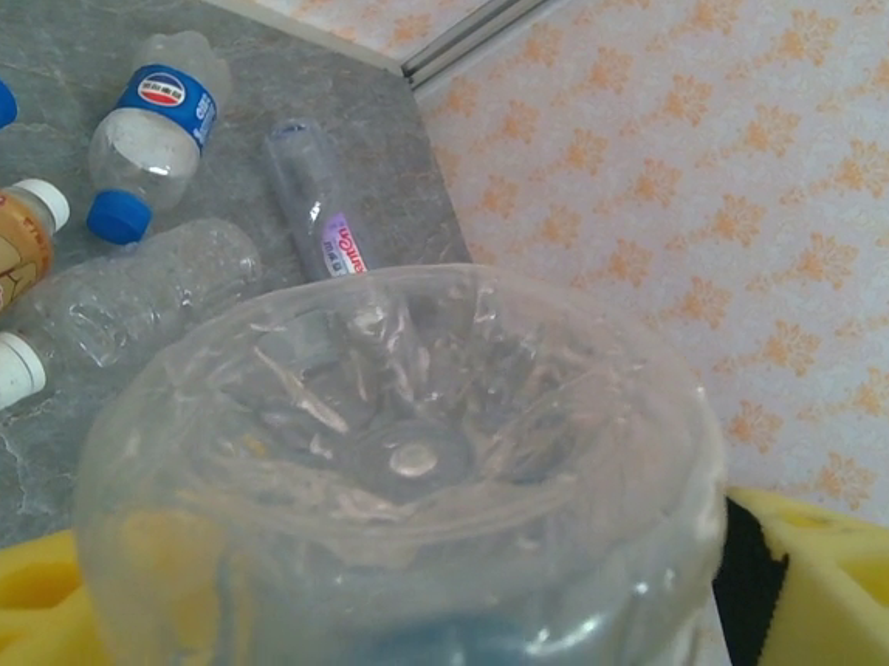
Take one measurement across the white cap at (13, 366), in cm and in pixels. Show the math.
Real size ≈ 3.1 cm
Edge pixels: (13, 333), (13, 403)
Size in the image = 403 - 333 = 70 px
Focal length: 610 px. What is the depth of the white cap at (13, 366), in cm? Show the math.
Depth = focal length · real size / size in the image = 610 · 3.1 / 70 = 27.0 cm
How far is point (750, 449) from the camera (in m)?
0.64
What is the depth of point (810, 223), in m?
0.60
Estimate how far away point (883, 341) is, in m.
0.58
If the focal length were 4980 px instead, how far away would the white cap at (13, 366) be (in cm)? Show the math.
Depth = focal length · real size / size in the image = 4980 · 3.1 / 70 = 220.5 cm
